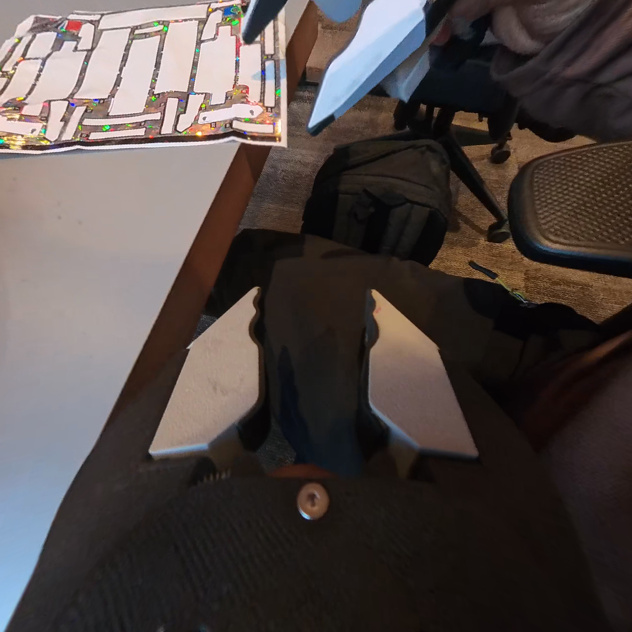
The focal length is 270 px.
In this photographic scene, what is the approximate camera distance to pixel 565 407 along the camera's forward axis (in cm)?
13.5

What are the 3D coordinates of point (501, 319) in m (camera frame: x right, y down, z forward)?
(0.135, 0.002, 0.193)

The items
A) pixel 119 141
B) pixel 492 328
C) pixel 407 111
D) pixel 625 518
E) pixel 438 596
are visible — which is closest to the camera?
pixel 438 596

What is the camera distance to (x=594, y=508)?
107 millimetres

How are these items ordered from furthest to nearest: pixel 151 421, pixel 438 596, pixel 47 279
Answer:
pixel 47 279 → pixel 151 421 → pixel 438 596

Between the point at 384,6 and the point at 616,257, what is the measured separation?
0.154m

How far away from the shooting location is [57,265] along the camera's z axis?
4.82 inches

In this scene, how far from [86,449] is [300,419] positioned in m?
0.110

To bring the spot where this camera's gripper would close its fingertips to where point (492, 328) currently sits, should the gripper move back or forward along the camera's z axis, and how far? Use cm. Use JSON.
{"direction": "forward", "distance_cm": 3.6}

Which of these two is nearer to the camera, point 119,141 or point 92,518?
point 92,518

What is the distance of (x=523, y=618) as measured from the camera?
0.038 metres

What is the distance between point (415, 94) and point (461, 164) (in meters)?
0.351

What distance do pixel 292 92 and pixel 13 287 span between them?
0.722ft

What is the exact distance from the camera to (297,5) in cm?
20.7

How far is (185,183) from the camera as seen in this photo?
140 mm

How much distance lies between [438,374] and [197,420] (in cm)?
7.0

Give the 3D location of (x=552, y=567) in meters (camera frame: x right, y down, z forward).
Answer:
(0.040, 0.043, 0.045)

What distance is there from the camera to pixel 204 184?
140 mm

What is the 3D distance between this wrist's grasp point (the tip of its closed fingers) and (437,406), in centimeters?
9.5

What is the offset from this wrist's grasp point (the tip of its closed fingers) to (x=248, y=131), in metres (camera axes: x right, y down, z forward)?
(-0.039, -0.092, 0.002)

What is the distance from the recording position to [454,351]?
18.0 cm

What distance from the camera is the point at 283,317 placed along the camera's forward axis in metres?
0.204

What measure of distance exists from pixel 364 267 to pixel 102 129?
193mm

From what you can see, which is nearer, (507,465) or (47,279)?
(507,465)

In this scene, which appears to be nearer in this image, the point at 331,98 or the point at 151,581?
the point at 151,581

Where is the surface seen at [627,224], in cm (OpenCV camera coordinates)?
(14.9, -4.4, 12.7)

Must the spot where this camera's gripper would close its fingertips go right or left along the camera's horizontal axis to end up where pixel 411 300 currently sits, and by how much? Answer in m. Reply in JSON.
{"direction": "right", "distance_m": 0.073}
